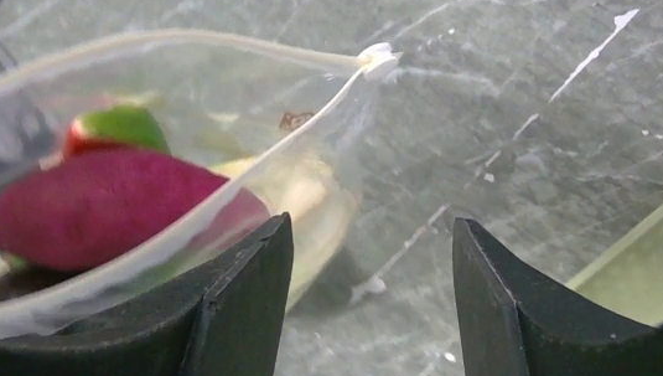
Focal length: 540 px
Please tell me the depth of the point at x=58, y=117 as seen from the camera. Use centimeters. About 24.4cm.
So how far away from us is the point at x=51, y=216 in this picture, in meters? About 0.228m.
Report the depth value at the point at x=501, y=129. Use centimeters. About 41.8cm.
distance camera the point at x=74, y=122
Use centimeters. About 24.9cm.
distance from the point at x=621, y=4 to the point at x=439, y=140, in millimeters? About 181mm.
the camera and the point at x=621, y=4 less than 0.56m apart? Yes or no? Yes.
